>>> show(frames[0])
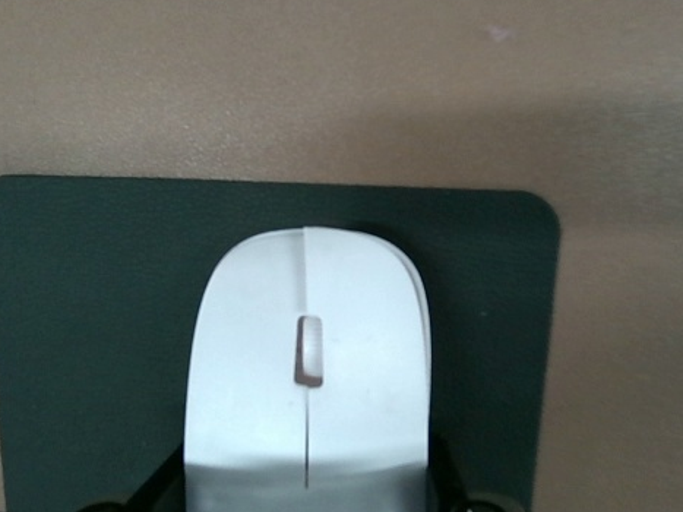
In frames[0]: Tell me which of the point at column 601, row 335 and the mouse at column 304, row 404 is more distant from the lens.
The point at column 601, row 335.
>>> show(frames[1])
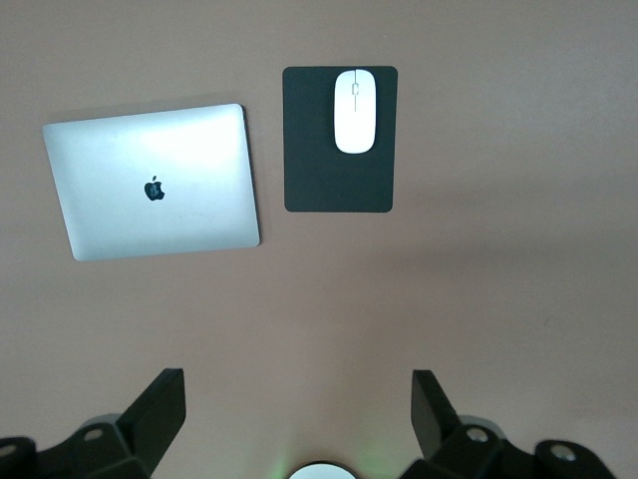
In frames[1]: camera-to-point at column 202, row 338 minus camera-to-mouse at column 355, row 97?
11.4 cm.
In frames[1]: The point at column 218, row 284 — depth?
62.9 cm.
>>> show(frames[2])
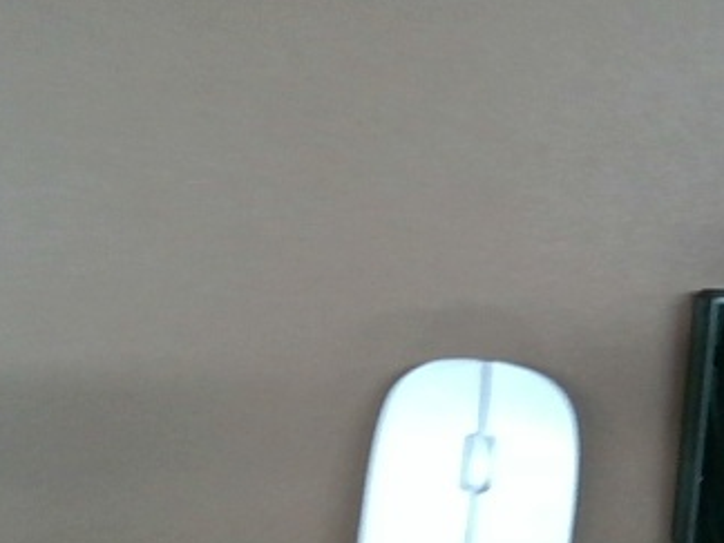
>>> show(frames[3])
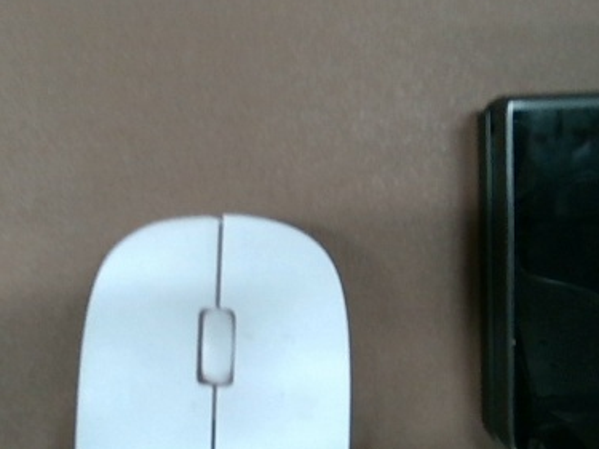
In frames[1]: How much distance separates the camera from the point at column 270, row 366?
66.1 cm.
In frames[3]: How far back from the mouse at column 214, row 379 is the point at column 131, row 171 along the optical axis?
2.2 cm.
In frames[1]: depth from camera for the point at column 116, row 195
59.3 cm.
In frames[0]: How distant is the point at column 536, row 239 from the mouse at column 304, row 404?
7.2 cm.
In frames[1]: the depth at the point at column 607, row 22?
52.6 cm.
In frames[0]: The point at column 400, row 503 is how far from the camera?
13.1 cm.
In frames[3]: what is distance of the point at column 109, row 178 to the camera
14.2 cm.
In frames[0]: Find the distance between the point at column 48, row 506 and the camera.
17.9 cm.
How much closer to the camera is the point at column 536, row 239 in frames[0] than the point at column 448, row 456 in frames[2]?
8.1 cm.
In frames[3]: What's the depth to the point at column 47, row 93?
14.0 cm.
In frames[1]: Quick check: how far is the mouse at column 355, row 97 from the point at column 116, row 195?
39.1 cm.
